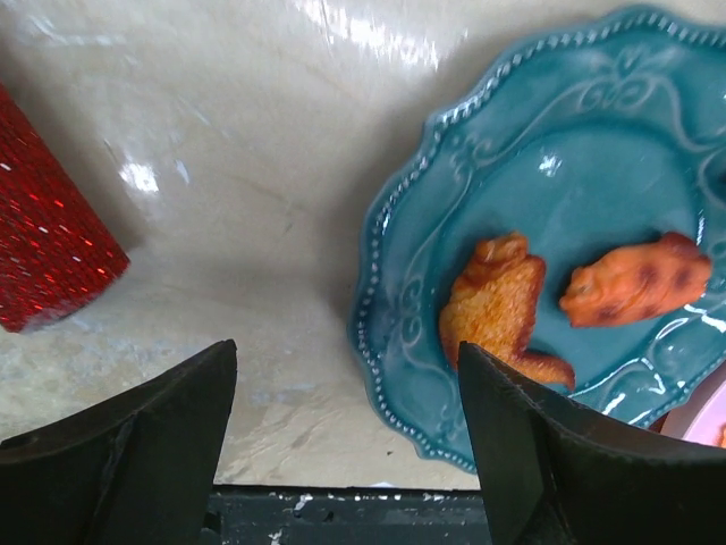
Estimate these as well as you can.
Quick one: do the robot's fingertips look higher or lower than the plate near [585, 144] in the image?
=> Lower.
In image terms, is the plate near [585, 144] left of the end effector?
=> No.
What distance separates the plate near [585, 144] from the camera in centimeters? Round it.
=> 17
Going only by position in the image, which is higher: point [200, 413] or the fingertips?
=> The fingertips.
